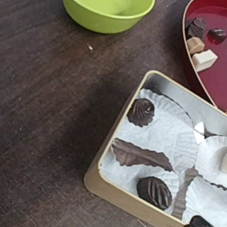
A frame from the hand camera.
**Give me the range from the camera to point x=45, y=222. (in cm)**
Roughly 20.6 cm

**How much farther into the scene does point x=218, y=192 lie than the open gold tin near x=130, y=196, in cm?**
Roughly 6.7 cm

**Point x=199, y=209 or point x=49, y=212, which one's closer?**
Point x=49, y=212

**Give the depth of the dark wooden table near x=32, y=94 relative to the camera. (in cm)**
Roughly 25.1 cm

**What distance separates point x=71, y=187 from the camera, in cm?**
Roughly 22.6 cm

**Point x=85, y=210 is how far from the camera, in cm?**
Roughly 22.0 cm

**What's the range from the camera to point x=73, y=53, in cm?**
Roughly 28.7 cm

